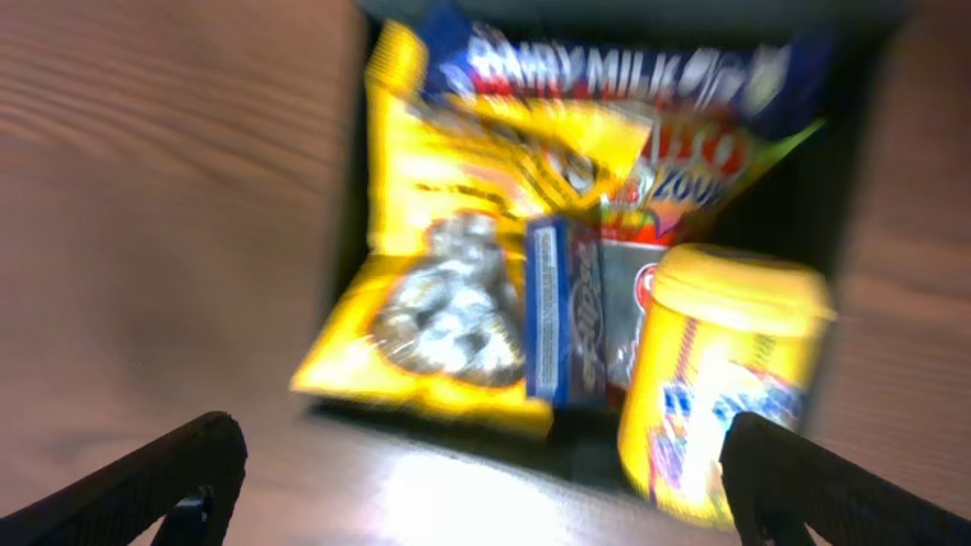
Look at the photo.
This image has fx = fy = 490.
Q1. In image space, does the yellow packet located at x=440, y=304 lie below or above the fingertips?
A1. Above.

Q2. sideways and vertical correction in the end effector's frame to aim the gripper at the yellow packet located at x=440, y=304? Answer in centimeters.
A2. Left: 1.7 centimetres, down: 2.7 centimetres.

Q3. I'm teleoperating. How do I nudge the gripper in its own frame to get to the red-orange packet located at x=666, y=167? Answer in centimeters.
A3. Right: 7.7 centimetres, up: 2.5 centimetres, forward: 13.5 centimetres.

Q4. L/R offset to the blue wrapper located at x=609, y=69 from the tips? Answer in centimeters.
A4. Right: 4.7 centimetres.

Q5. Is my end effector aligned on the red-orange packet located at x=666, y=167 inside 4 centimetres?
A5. No.

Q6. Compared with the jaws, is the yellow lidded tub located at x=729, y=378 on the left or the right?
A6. Right.

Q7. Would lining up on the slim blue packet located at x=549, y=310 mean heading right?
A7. Yes.

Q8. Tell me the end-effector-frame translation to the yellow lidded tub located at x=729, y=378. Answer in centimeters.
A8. Right: 8.4 centimetres, down: 3.1 centimetres, forward: 6.5 centimetres.

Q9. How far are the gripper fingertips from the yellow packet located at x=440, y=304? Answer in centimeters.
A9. 11.4 centimetres.

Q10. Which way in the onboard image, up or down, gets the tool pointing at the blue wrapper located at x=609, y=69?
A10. Up.

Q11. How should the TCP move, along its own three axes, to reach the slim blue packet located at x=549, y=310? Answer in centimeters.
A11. Right: 2.8 centimetres, down: 2.8 centimetres, forward: 10.7 centimetres.

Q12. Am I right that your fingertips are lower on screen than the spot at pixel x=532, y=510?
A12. No.

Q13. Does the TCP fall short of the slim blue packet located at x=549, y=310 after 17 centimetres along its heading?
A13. No.

